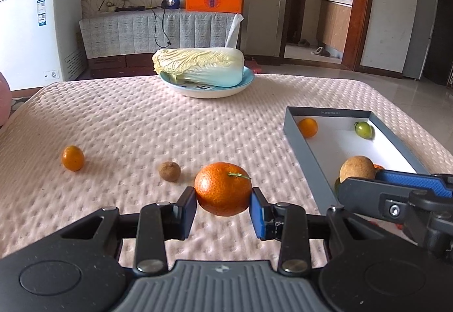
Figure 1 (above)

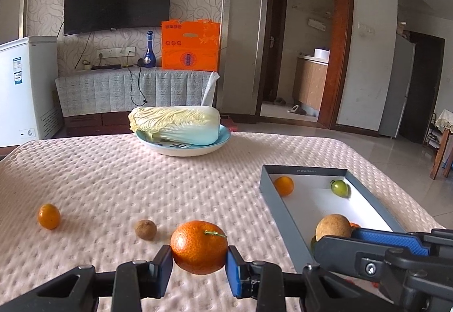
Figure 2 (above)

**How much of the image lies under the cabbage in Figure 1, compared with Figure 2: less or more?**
more

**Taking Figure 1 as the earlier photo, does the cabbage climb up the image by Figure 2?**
no

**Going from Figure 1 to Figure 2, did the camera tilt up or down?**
up

